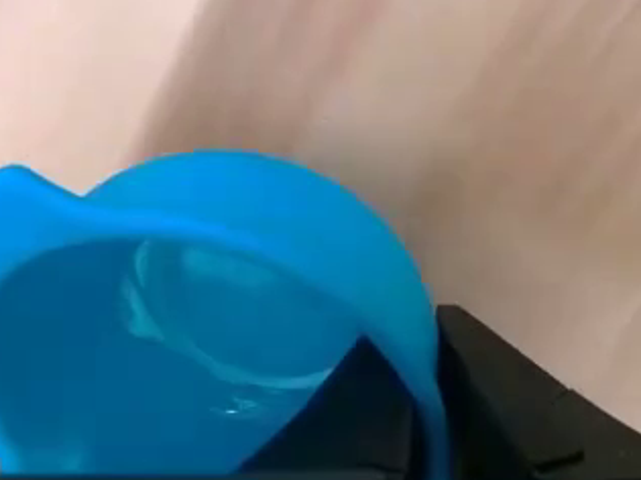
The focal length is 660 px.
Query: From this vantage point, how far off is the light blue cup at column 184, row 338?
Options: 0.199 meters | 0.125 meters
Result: 0.125 meters
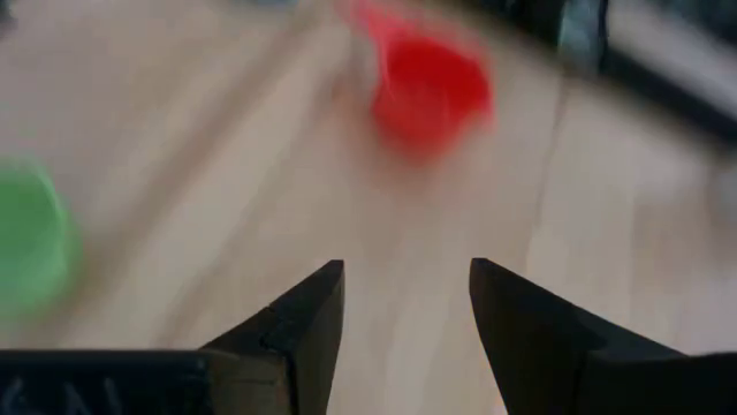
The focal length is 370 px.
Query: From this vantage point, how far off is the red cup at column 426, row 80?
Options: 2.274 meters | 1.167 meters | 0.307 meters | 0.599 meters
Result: 0.307 meters
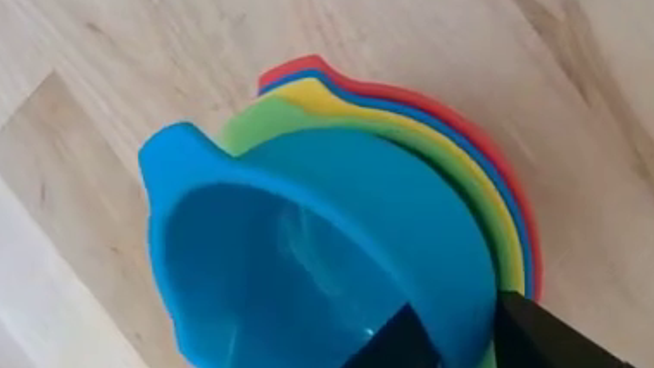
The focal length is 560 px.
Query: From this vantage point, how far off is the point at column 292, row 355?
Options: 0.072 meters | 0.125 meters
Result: 0.125 meters
